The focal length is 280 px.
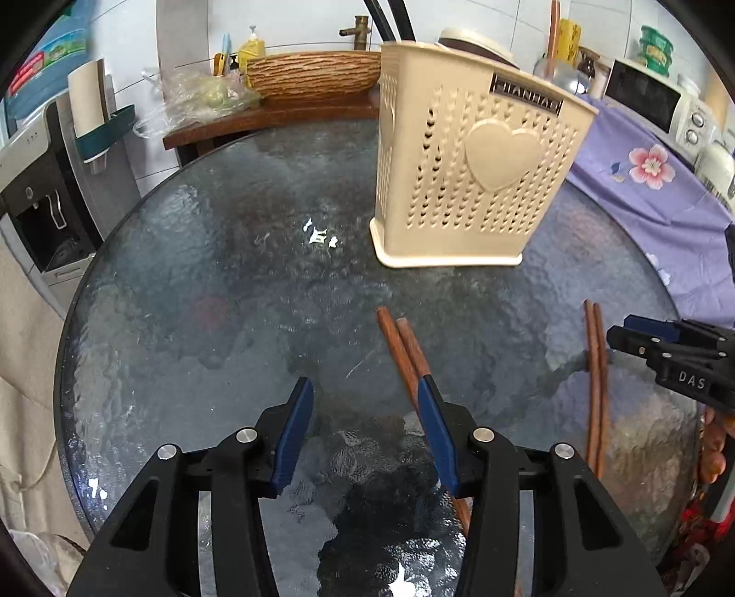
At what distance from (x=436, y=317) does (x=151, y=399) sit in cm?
19.8

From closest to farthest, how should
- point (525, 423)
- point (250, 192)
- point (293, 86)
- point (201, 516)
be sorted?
point (201, 516), point (525, 423), point (250, 192), point (293, 86)

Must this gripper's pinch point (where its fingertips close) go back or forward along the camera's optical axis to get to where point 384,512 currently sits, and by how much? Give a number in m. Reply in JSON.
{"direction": "back", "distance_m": 0.018}

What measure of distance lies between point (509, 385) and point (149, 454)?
22.6 centimetres

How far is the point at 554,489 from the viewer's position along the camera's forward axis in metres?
0.051

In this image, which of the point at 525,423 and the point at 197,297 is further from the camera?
the point at 197,297

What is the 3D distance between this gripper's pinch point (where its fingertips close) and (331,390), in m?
0.030

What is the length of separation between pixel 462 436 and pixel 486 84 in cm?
15.9

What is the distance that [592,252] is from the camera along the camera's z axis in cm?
26.3

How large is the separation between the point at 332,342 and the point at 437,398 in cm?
8.7

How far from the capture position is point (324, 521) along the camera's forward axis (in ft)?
0.353

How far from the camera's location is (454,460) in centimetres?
7.0

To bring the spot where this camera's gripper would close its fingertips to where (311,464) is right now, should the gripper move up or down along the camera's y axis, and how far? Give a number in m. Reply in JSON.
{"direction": "down", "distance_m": 0.044}

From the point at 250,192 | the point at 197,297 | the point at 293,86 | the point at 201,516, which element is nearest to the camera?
the point at 201,516

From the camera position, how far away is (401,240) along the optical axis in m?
0.193

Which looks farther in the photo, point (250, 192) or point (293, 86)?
point (293, 86)

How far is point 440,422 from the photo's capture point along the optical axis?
3.36 inches

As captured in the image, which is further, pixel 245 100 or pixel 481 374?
pixel 245 100

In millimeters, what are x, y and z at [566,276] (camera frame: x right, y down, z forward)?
(197, -32, 228)

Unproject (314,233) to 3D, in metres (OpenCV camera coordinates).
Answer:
(-0.044, -0.064, 0.231)

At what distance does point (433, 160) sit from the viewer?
14.0 cm

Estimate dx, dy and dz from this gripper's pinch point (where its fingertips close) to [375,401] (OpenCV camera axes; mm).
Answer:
(5, 16, 19)

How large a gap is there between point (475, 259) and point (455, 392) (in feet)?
0.373

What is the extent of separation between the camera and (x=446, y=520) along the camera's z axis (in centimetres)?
10.9

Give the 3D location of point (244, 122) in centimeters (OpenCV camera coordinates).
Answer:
(-28.5, -43.4, 50.5)

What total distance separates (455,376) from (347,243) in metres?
0.133

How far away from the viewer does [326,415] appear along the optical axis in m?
0.142
